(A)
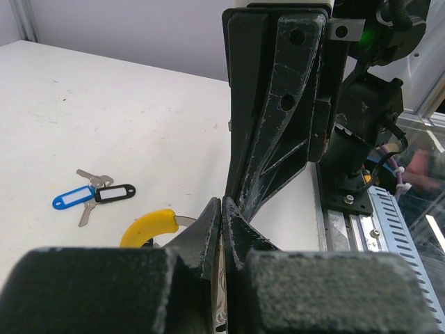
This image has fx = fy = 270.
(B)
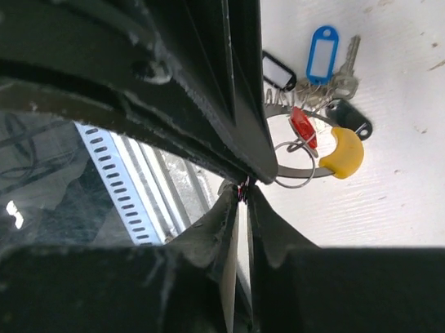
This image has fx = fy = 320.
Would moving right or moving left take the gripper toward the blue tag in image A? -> left
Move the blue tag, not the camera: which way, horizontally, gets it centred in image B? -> left
